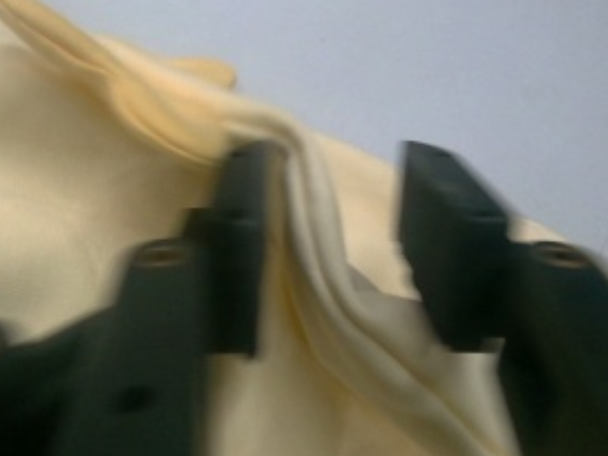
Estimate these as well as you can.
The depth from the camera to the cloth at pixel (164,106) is 131 mm.
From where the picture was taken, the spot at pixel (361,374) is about 121 mm away.
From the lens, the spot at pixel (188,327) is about 64 mm away.
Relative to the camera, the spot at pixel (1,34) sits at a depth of 136 mm.
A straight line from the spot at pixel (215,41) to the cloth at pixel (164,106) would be 52 mm long.
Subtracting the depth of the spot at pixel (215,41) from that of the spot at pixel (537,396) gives -101 mm.
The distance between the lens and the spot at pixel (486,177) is 190 mm.
